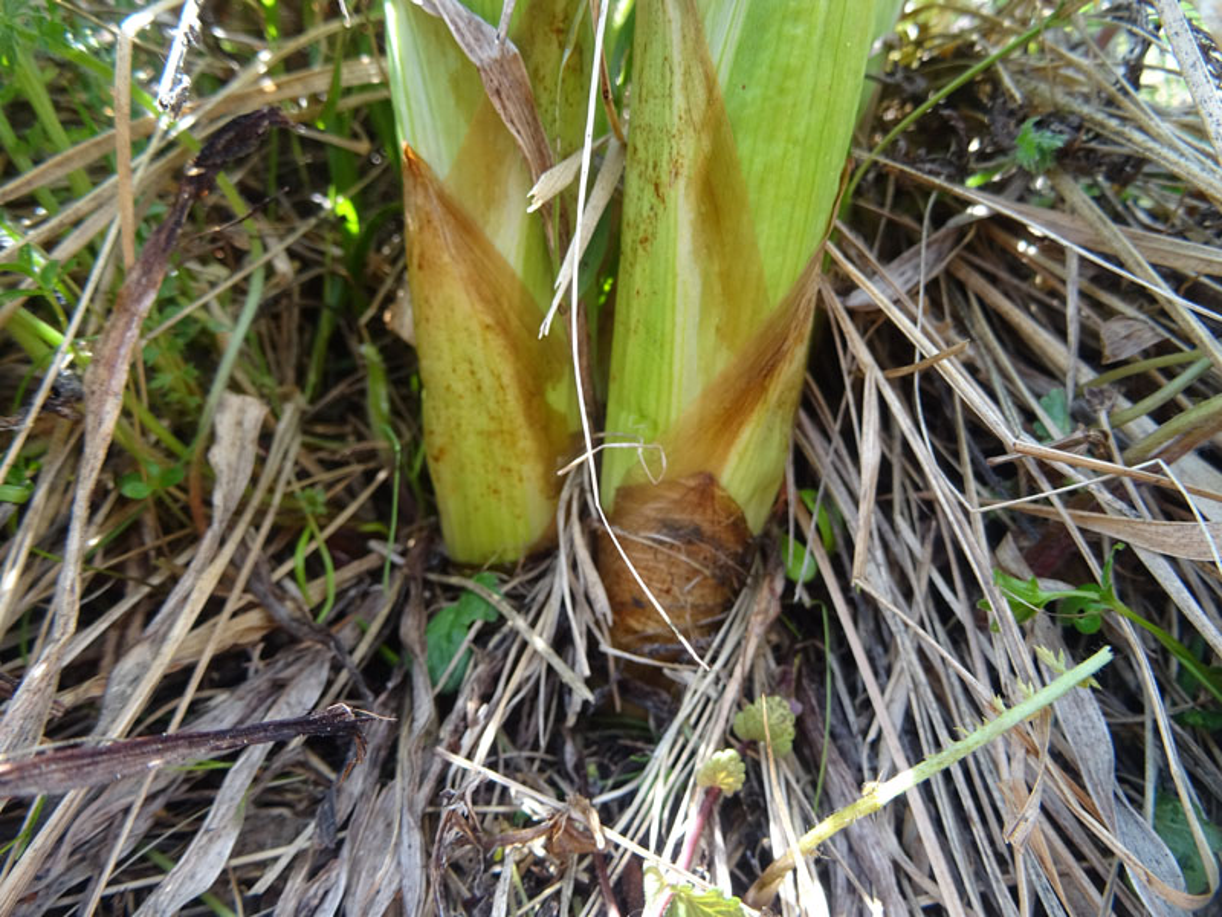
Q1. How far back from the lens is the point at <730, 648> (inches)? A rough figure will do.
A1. 7 inches

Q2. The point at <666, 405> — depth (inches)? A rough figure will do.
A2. 7 inches

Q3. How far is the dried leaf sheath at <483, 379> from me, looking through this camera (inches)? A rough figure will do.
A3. 7 inches

